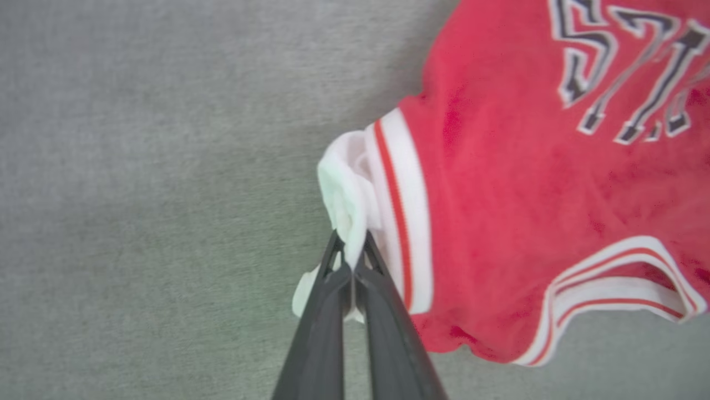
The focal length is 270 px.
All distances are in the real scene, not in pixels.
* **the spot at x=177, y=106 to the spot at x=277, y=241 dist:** 8.8 centimetres.
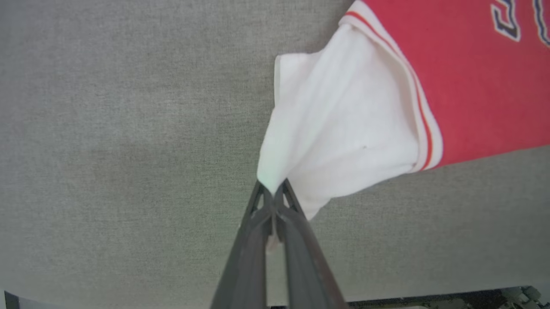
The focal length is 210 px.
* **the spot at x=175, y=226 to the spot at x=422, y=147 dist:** 17.8 centimetres.
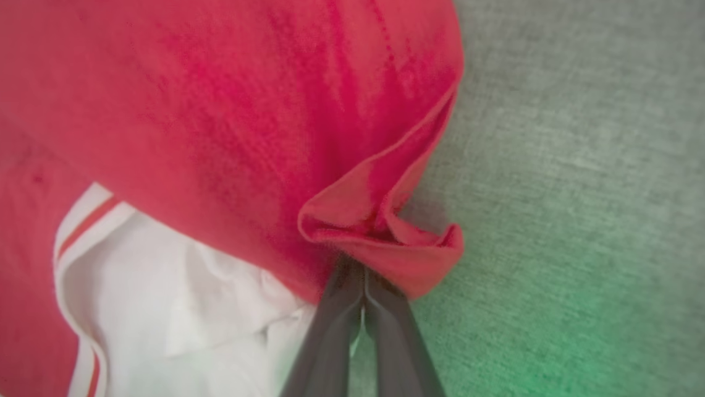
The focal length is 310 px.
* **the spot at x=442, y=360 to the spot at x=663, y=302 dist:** 5.9 centimetres.
